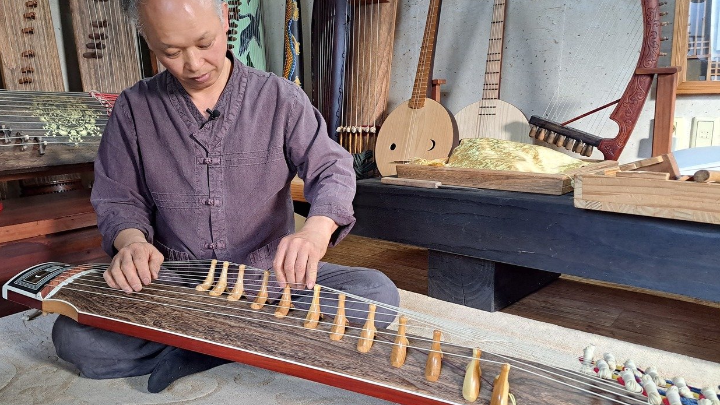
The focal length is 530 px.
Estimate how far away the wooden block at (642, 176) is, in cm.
133.0
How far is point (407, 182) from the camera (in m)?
1.790
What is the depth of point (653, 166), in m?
1.424
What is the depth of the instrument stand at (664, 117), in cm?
190.1
